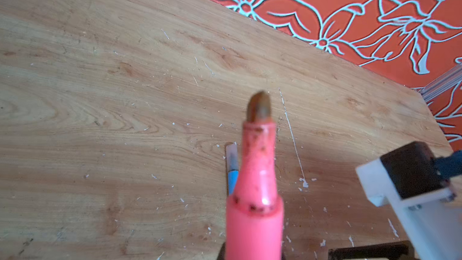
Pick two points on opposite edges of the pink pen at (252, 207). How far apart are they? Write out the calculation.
Physical size ≈ 1.4 cm
Edges: (226, 207), (283, 208)
Size in the image = √((283 − 226)² + (208 − 207)²) = 57 px
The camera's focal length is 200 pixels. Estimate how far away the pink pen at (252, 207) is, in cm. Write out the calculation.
Depth = focal length × physical size / size in the image = 200 × 1.4 / 57 = 4.9 cm
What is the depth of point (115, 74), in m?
0.27
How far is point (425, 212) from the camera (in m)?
0.13
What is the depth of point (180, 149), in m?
0.26
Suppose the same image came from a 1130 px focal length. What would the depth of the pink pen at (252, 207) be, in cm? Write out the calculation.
Depth = focal length × physical size / size in the image = 1130 × 1.4 / 57 = 27.8 cm
